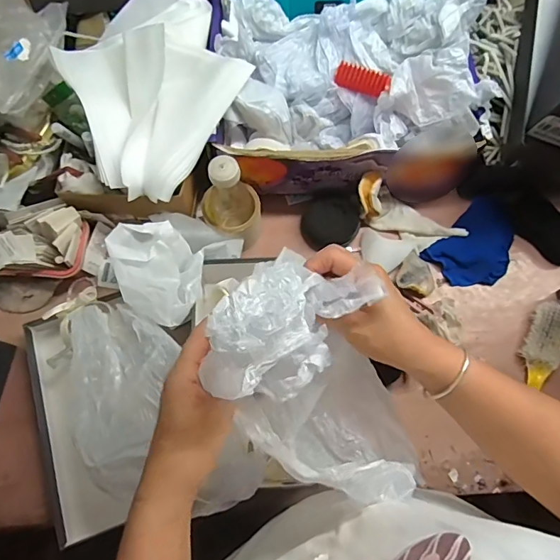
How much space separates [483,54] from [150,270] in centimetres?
60.0

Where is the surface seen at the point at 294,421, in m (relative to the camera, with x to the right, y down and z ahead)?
(0.013, 0.124, 0.384)

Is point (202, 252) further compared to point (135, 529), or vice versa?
point (202, 252)

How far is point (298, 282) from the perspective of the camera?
32.6 centimetres

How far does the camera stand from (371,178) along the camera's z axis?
0.65 m

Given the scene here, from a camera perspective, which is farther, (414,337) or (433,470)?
(433,470)

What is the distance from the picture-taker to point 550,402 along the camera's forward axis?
35.6 centimetres

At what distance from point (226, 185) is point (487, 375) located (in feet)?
1.20

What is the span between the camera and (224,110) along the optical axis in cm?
60.4

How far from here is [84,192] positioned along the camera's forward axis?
61.5 cm

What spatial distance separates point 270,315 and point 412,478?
21.0cm

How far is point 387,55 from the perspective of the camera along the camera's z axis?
660 mm

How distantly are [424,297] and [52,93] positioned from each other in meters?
0.62

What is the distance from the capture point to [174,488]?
308mm

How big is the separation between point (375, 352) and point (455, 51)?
0.50 metres

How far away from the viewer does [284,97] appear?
64.0 centimetres

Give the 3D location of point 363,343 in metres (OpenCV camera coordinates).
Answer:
(0.069, 0.052, 0.359)

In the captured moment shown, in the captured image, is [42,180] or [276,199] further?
[276,199]

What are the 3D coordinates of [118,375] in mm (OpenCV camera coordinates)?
(-199, 117, 533)

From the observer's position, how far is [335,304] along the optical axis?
0.35 meters

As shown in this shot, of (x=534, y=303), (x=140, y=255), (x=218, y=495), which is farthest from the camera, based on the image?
(x=534, y=303)

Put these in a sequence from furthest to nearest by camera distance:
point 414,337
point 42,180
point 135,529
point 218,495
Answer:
point 42,180, point 218,495, point 414,337, point 135,529

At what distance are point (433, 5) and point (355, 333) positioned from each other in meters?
0.55
